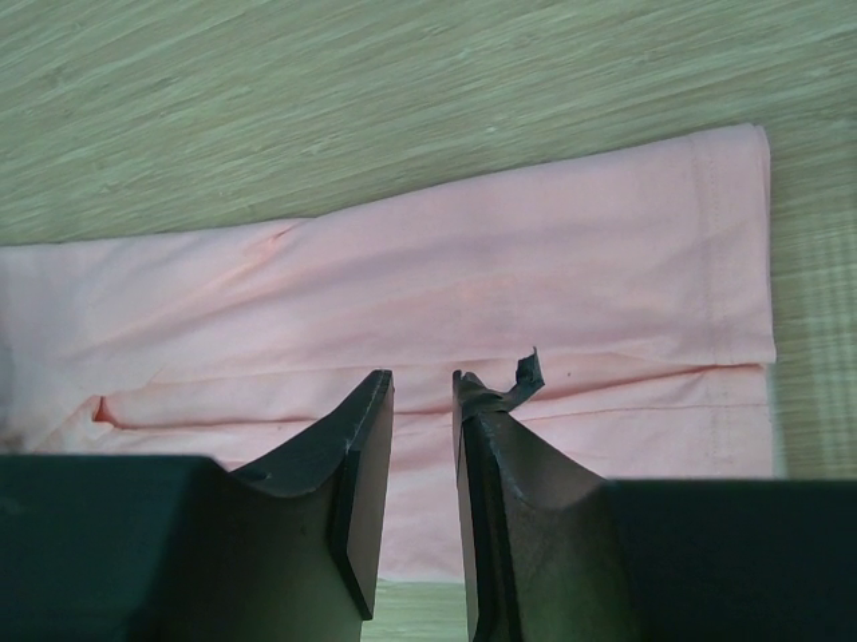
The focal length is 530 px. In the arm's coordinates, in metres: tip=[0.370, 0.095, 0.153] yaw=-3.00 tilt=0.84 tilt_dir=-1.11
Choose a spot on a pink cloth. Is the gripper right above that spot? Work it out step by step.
Pink cloth: pixel (209, 341)
Going straight down, the gripper lands at: (509, 332)
Offset right in the picture ≈ -0.193 m
Offset up in the picture ≈ -0.015 m
Picture right, in the arm's axes = (cos(yaw), sin(yaw)) = (cos(-3.00), sin(-3.00)) = (-0.990, -0.141)
Picture up, in the arm's axes = (-sin(yaw), cos(yaw)) = (0.141, -0.990)
Move = offset right × picture right + offset up × picture up = -0.193 × (-0.990, -0.141) + (-0.015) × (0.141, -0.990) = (0.189, 0.042) m
Target = tip + move = (0.370, 0.095) + (0.189, 0.042) = (0.559, 0.137) m
Length of the move = √(0.189² + 0.042²) = 0.194 m
Lined up (within 0.02 m)? 0.194 ≥ 0.02, so no
